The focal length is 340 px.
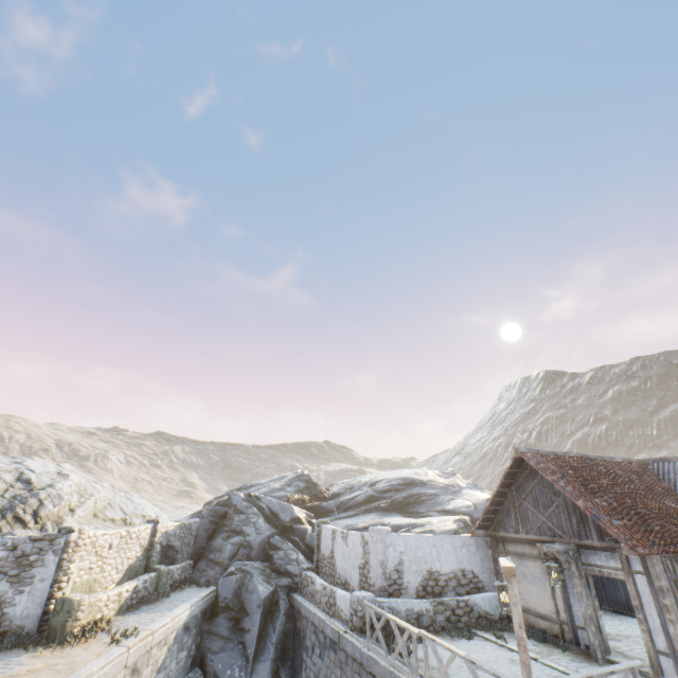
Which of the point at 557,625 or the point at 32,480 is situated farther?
the point at 32,480

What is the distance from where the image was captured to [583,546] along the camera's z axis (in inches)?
432

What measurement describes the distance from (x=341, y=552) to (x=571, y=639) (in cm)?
875

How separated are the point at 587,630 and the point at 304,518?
610 inches

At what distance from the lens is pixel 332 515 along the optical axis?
2658 cm

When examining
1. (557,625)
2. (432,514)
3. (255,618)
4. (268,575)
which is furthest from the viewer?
(432,514)

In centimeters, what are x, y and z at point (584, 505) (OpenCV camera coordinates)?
(751, 511, 1038)

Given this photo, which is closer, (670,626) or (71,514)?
(670,626)

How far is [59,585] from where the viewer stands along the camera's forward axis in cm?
1160

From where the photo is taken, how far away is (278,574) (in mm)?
17672

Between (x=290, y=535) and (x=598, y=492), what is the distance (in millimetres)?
15959

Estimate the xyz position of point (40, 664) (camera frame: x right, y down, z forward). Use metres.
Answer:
(-8.20, 8.96, 9.32)

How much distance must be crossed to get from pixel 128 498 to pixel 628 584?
3025cm

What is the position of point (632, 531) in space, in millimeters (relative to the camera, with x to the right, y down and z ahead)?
(8509, 5566, 9812)

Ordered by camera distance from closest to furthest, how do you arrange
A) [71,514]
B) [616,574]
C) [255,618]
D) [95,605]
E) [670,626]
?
[670,626] < [616,574] < [95,605] < [255,618] < [71,514]

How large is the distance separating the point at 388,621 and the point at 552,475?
7.65 metres

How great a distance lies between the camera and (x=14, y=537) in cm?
1141

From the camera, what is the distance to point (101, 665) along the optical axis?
9102mm

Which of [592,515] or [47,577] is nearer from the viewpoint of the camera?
[592,515]

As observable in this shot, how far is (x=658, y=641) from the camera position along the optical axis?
8984 millimetres

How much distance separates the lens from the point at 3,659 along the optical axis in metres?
9.60

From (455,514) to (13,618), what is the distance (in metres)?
23.2

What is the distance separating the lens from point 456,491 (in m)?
28.2
